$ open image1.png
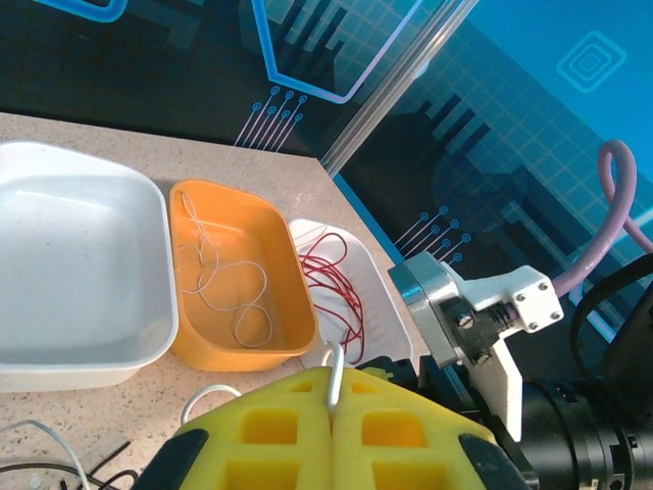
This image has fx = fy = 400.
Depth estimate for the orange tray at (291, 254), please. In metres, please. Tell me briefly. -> Close to 0.521 meters.
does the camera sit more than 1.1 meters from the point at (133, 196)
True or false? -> false
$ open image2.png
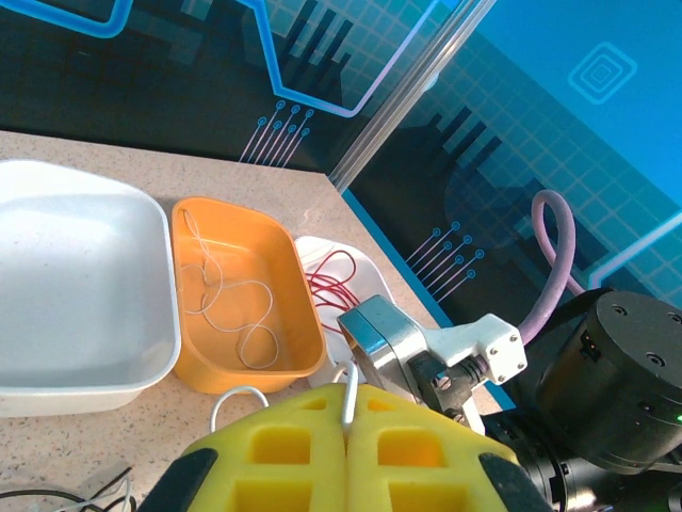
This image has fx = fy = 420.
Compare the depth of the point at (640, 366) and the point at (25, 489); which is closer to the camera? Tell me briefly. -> The point at (640, 366) sits closer.
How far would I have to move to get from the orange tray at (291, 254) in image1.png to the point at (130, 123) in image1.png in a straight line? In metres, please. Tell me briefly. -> roughly 0.323 meters
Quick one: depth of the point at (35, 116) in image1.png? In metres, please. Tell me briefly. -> Around 0.505 meters.
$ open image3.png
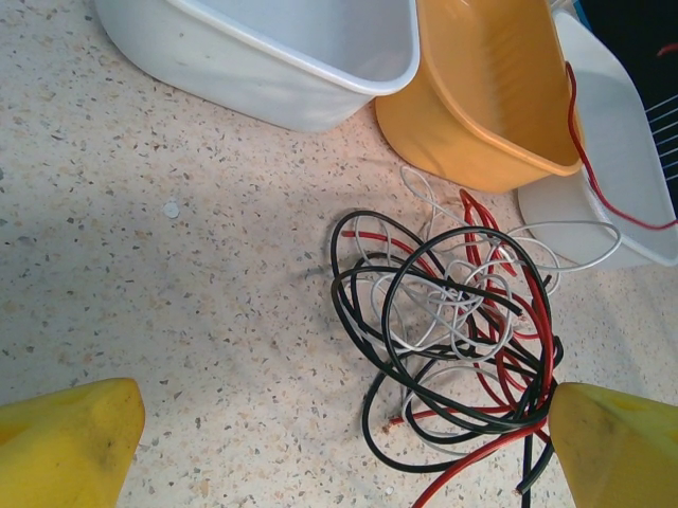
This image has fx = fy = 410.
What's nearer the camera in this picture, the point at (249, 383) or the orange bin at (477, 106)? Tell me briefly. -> That's the point at (249, 383).
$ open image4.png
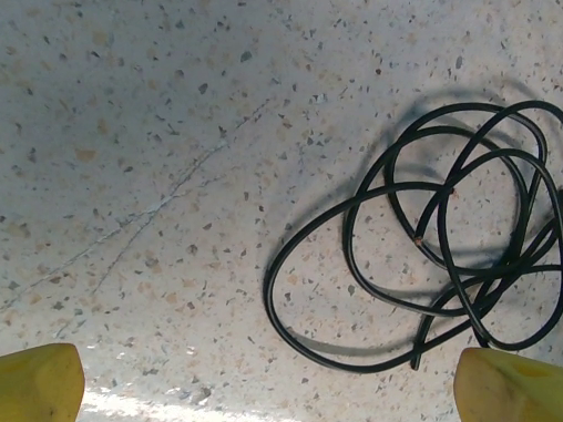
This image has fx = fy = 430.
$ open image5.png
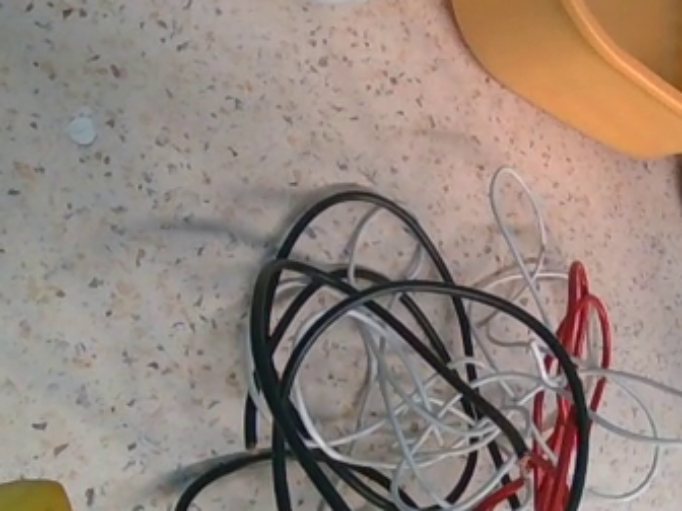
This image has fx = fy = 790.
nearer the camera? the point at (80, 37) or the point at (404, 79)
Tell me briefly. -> The point at (80, 37), by the look of it.
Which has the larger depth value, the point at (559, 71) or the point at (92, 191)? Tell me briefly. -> I'd go with the point at (559, 71).
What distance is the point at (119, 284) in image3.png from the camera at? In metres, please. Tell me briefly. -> Roughly 0.168 meters from the viewpoint.
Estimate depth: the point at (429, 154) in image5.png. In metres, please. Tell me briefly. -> Approximately 0.285 meters.
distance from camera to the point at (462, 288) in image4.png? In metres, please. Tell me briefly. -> Roughly 0.178 meters from the viewpoint.
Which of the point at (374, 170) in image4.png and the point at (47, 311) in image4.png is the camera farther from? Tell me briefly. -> I think the point at (374, 170) in image4.png.
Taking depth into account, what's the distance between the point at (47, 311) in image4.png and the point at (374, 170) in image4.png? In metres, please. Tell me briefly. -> It's about 0.123 meters.
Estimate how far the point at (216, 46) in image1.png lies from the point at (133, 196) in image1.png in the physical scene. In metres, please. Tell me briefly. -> They're about 0.266 meters apart.
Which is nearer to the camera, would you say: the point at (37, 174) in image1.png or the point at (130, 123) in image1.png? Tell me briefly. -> The point at (37, 174) in image1.png, by the look of it.
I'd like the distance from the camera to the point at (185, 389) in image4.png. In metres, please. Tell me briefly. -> Looks like 0.149 meters.
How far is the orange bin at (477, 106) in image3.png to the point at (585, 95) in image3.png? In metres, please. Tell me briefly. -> 0.191 meters or so.
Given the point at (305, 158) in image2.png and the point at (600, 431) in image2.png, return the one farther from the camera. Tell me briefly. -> I'd go with the point at (305, 158) in image2.png.
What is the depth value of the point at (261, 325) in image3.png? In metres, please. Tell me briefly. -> It's about 0.197 meters away.
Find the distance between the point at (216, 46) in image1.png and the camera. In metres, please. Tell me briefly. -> Around 0.572 meters.
